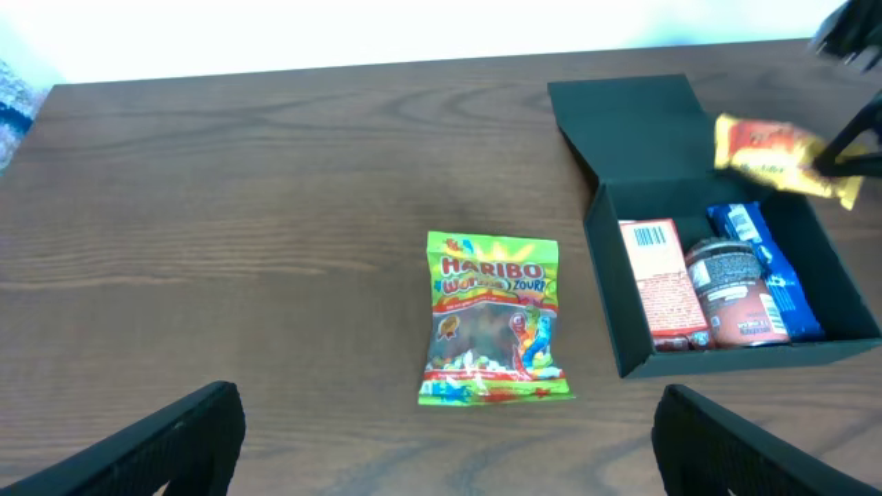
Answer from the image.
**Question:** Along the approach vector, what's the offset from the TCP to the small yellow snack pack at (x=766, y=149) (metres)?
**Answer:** Approx. 0.302 metres.

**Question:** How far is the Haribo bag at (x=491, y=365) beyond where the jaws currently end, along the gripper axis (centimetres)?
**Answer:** Approx. 25.3 centimetres.

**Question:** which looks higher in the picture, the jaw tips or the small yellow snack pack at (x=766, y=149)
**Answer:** The small yellow snack pack at (x=766, y=149).

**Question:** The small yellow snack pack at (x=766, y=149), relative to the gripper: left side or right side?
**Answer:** Right.

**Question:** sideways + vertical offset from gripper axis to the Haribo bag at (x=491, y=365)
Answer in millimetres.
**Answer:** 44 millimetres to the right; 207 millimetres down.

